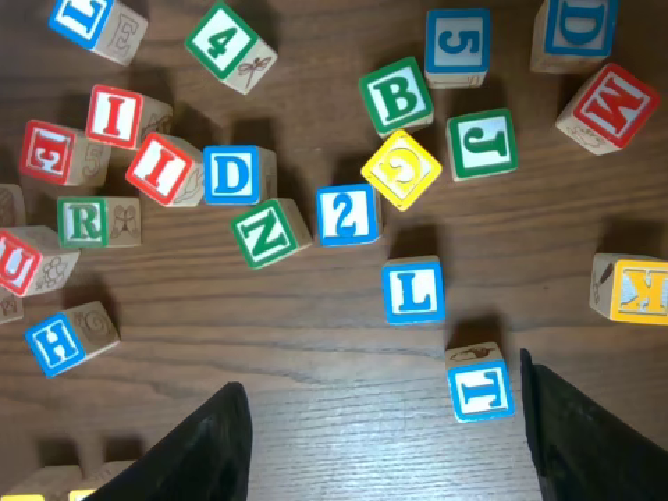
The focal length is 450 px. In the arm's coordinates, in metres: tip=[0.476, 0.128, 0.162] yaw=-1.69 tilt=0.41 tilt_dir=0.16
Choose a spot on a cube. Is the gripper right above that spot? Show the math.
Cube: pixel (459, 27)
Where the gripper would land: (407, 307)
Error right in the image ≈ 0.024 m
Error up in the image ≈ 0.136 m
Image right, in the arm's axes = (cos(yaw), sin(yaw)) = (cos(-1.69), sin(-1.69)) = (-0.119, -0.993)
Image up, in the arm's axes = (-sin(yaw), cos(yaw)) = (0.993, -0.119)
Move = error right * image right + error up * image up = 0.024 * (-0.119, -0.993) + 0.136 * (0.993, -0.119) = (0.132, -0.040) m
Goal = tip + move = (0.476, 0.128) + (0.132, -0.040) = (0.608, 0.088) m
Length of the move = sqrt(0.132^2 + (-0.040)^2) = 0.138 m
Lined up (within 0.02 m)? 0.138 >= 0.02, so no
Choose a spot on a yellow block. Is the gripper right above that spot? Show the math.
Yellow block: pixel (401, 169)
Where the gripper would land: (407, 307)
Error right in the image ≈ -0.003 m
Error up in the image ≈ 0.069 m
Image right, in the arm's axes = (cos(yaw), sin(yaw)) = (cos(-1.69), sin(-1.69)) = (-0.119, -0.993)
Image up, in the arm's axes = (-sin(yaw), cos(yaw)) = (0.993, -0.119)
Move = error right * image right + error up * image up = -0.003 * (-0.119, -0.993) + 0.069 * (0.993, -0.119) = (0.069, -0.005) m
Goal = tip + move = (0.476, 0.128) + (0.069, -0.005) = (0.545, 0.123) m
Length of the move = sqrt(0.069^2 + (-0.005)^2) = 0.069 m
Lined up (within 0.02 m)? 0.069 >= 0.02, so no
